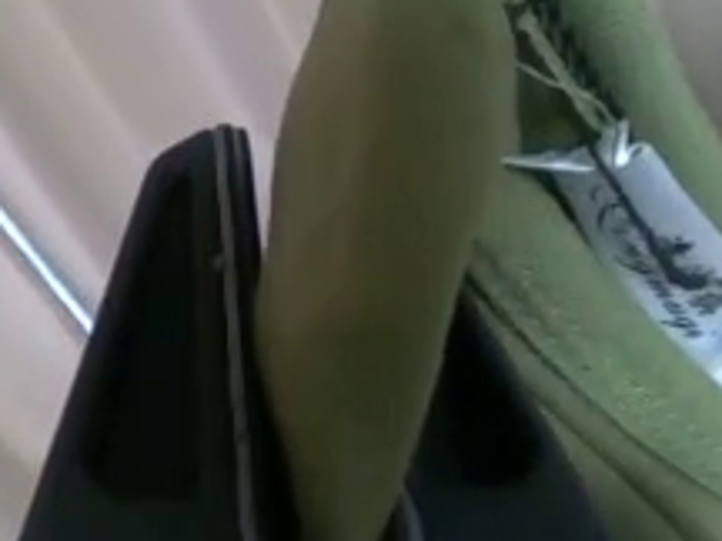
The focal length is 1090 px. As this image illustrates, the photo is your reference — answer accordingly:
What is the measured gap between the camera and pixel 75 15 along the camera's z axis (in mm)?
750

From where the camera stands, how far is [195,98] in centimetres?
85.5

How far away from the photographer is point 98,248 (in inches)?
33.93

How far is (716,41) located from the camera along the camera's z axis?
1.232 meters

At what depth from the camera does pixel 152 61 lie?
813mm

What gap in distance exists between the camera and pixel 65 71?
0.770 meters
